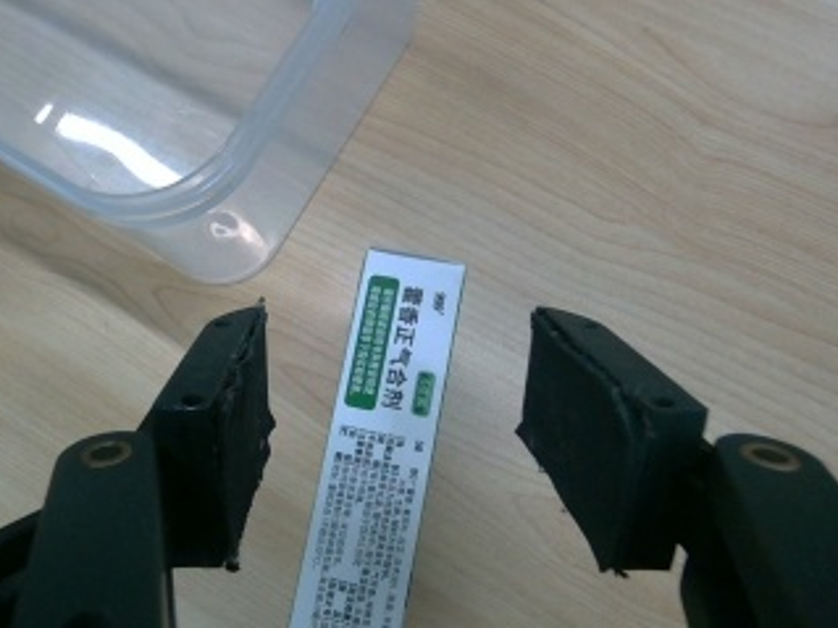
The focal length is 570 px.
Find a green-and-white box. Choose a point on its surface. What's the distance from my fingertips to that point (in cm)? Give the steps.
Where the fingertips would meet: at (393, 345), depth ≈ 11.2 cm
Green-and-white box: at (355, 574), depth ≈ 14.1 cm
Ahead = object depth − fingertip depth = 14.1 − 11.2 = 2.9 cm
Right of the fingertips ≈ -0.7 cm
Down from the fingertips ≈ 5.8 cm
Distance = √(ahead² + right² + down²) = √(2.9² + (-0.7)² + 5.8²) = 6.5 cm
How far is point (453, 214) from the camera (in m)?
0.258
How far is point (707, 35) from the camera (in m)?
0.272
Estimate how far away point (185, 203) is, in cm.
15.7
